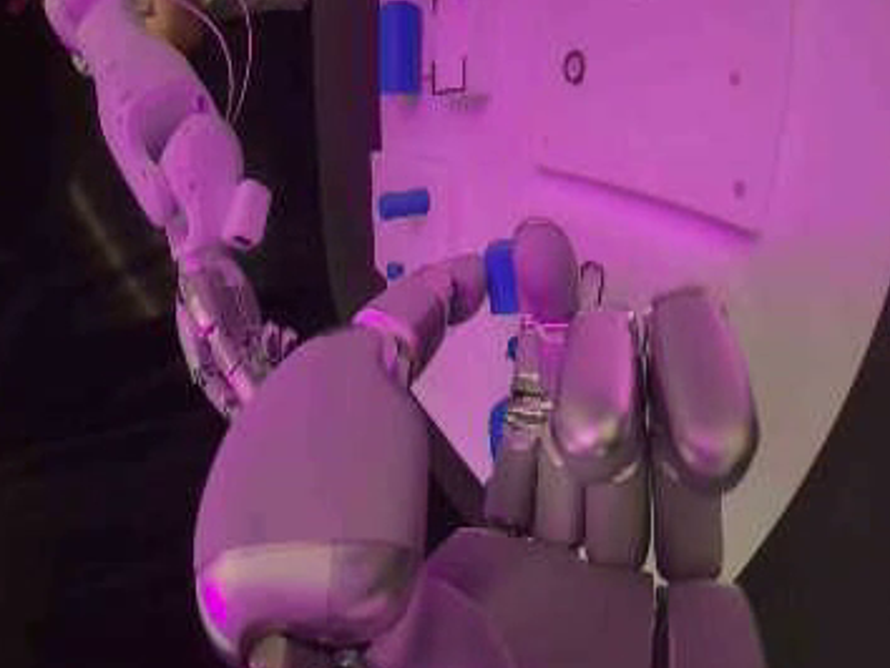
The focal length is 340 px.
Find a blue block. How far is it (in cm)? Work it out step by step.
Position in the image: (398, 21)
Edge pixels: (401, 3), (401, 94)
Span in the image = 94 − 3 = 91 px
True span ≈ 5.6 cm
Depth = focal length × true span / span in the image = 340 × 5.6 / 91 = 20.9 cm
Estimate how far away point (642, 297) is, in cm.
13.4
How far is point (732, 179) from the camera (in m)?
0.092
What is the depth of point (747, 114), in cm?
8.2
